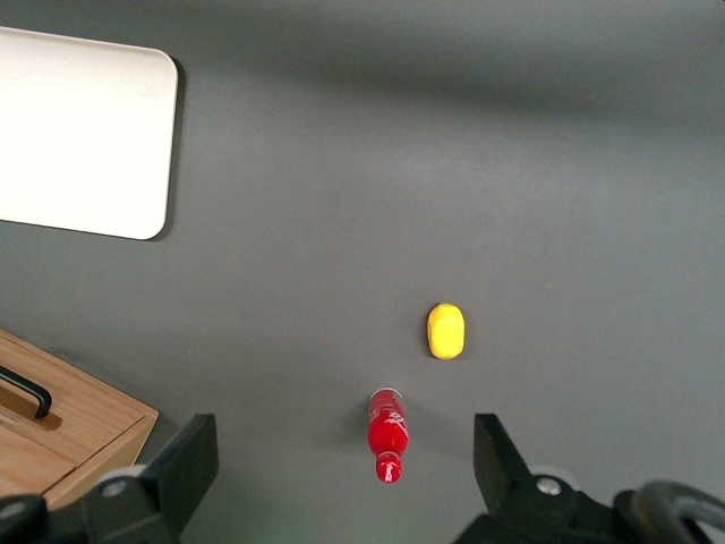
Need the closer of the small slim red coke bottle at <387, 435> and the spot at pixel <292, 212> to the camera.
The closer one is the small slim red coke bottle at <387, 435>.

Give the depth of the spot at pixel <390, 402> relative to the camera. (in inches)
About 24.1 inches.

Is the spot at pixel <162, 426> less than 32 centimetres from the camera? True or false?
false

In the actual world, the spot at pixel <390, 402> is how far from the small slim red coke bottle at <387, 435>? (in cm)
roughly 8.5 centimetres

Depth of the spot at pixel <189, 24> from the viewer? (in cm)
The depth is 60.4 centimetres.

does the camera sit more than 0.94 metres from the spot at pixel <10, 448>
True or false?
false

